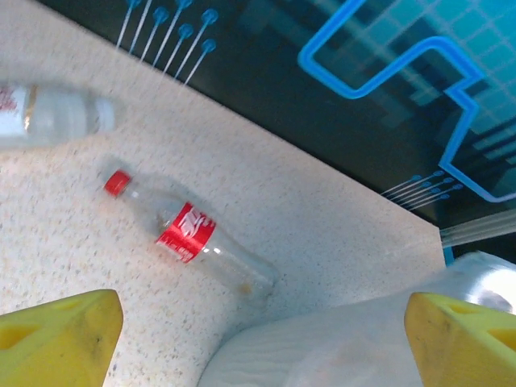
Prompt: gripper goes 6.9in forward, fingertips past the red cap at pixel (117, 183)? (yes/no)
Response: no

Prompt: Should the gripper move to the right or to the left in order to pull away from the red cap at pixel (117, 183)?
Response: right

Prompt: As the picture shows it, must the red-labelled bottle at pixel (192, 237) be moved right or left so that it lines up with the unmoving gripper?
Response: right

